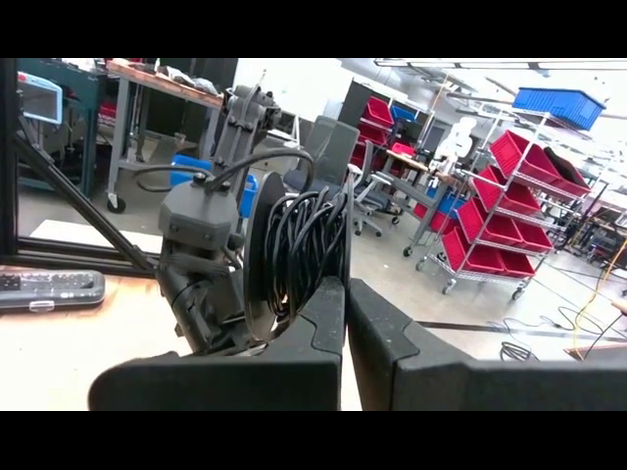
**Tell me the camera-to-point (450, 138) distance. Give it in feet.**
It's roughly 10.8 feet from the lens.

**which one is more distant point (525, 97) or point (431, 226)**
My answer is point (431, 226).

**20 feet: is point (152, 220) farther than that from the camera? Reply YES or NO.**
NO.

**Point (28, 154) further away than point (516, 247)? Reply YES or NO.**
NO.

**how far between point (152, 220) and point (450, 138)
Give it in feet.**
It's about 9.6 feet.

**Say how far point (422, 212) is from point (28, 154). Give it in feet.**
Roughly 12.1 feet.

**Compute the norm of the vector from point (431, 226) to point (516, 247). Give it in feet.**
That's roughly 2.8 feet.

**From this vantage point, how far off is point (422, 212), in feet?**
I'd say 12.3 feet.

